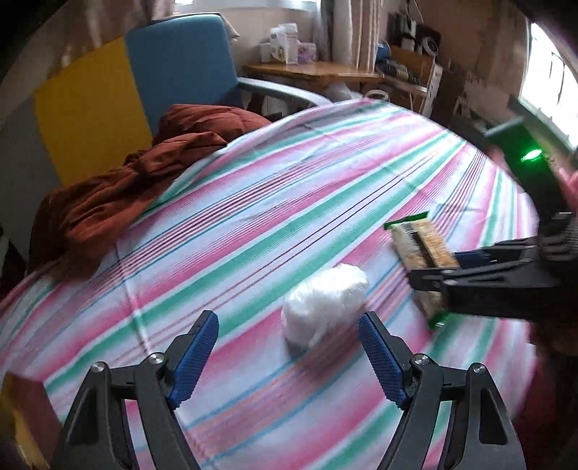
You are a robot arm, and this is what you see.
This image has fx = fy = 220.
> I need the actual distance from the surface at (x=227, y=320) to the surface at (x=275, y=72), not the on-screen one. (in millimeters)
982 millimeters.
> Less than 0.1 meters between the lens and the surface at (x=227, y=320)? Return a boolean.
False
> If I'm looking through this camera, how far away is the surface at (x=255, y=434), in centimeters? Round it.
11 centimeters.
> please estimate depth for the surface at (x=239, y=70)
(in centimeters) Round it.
83 centimeters.
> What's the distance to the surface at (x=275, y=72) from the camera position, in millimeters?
708 millimeters.
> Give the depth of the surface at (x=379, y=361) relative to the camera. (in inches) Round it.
3 inches.
